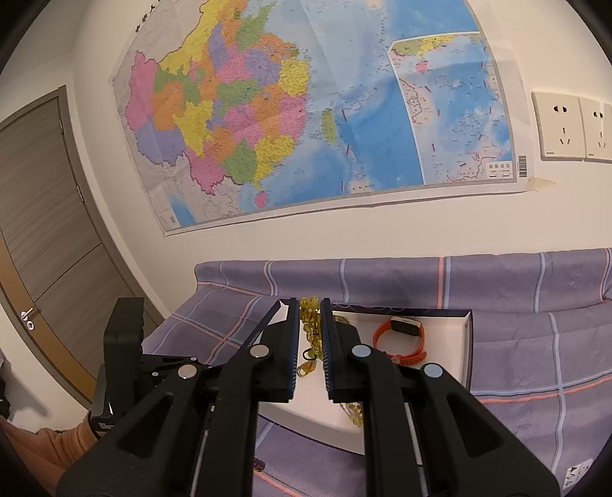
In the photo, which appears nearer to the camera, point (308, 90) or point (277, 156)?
point (308, 90)

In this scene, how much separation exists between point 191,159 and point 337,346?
51.4 centimetres

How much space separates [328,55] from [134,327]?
0.358 meters

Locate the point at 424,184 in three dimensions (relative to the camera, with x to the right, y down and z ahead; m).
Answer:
(0.154, -0.082, 0.277)

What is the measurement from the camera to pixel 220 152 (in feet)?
1.333

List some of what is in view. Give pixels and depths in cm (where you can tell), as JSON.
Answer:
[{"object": "door", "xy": [38, 229]}, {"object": "yellow beads", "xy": [311, 323], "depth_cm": 13.6}]

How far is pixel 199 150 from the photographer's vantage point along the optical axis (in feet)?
1.396

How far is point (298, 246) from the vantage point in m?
0.446

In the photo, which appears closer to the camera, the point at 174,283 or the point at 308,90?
the point at 308,90

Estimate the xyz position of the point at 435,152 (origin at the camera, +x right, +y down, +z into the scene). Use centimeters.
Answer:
(16.0, -11.8, 24.5)

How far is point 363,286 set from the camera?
0.384m

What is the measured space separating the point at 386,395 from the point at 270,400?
3.6cm

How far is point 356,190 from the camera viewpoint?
32.9cm

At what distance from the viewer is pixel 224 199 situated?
18.59 inches

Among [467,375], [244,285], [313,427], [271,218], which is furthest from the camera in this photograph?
[244,285]

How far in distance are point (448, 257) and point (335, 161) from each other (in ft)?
0.719

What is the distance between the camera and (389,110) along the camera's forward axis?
24.4cm

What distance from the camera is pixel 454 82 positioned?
184mm
